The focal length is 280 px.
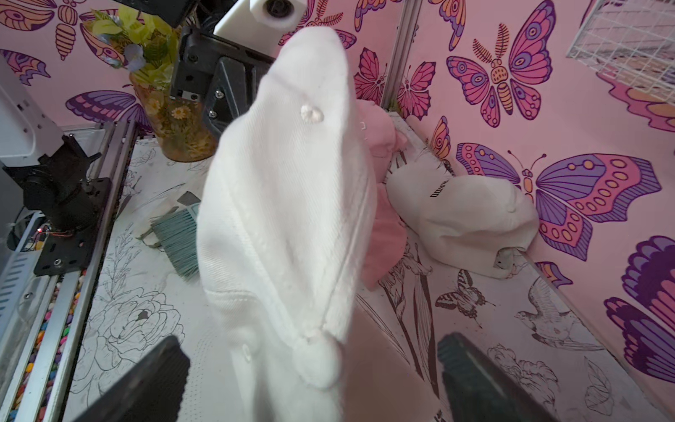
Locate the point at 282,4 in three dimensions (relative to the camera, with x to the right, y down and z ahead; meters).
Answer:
(-0.039, -0.136, 0.187)

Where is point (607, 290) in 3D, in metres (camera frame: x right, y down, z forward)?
(0.398, 0.107, 0.470)

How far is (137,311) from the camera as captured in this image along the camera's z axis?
1.293 ft

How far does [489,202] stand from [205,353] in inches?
18.79

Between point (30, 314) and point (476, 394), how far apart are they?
0.554 m

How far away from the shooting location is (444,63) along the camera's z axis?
0.677 meters

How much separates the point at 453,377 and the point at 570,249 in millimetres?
531

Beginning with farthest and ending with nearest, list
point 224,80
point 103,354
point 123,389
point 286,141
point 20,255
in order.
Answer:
point 20,255, point 103,354, point 224,80, point 286,141, point 123,389

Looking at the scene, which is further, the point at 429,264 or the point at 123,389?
the point at 429,264

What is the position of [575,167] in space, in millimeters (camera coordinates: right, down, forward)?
(368, -67, 475)

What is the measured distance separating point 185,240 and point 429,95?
2.144ft

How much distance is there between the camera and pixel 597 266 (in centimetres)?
47.6

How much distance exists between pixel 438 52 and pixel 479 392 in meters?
0.750

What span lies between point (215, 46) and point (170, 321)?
354 mm

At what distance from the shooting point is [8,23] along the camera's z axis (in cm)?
46.6

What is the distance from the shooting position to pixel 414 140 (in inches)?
29.53

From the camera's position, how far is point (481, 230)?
0.479m

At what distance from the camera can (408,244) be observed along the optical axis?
1.758 ft

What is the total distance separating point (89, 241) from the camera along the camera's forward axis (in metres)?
0.440

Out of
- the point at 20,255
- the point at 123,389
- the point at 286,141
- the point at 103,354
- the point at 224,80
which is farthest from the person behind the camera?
the point at 20,255

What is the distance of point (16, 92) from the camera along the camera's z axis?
0.311 m

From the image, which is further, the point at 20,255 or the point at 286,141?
the point at 20,255

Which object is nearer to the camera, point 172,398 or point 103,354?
point 172,398
